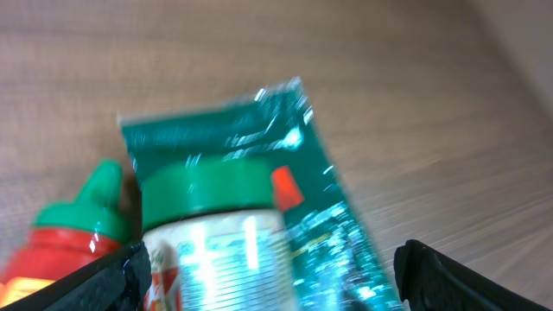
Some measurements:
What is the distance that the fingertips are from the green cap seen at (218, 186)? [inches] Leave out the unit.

1.6

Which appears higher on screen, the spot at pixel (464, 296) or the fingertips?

the fingertips

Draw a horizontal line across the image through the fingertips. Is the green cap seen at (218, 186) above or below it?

above

